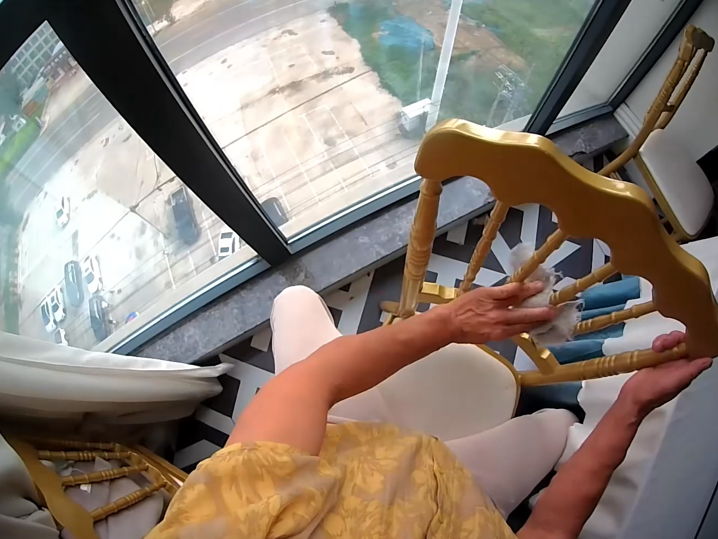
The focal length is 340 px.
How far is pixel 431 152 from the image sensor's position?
11.21 inches

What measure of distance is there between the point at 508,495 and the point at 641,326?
20.15 inches

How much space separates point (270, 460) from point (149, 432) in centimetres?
85.0

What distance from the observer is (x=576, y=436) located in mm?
534

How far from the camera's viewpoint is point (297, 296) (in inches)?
28.74

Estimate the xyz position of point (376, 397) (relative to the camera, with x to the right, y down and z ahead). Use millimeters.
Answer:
(28, 232, 577)

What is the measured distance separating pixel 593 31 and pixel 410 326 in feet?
2.936

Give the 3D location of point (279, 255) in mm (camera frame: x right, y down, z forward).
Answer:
(-231, -40, 954)

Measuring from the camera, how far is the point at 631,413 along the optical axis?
277mm

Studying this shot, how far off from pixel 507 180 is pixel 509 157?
30mm

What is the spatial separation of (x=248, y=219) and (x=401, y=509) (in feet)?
2.081

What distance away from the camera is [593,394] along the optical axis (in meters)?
0.548

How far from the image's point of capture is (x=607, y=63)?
1085 mm

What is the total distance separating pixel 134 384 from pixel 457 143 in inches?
31.73

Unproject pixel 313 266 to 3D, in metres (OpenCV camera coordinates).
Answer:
(-0.140, -0.010, 1.013)

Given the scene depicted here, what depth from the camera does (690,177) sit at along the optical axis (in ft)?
2.324

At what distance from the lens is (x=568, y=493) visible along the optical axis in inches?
11.32

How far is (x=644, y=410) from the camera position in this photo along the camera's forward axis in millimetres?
267
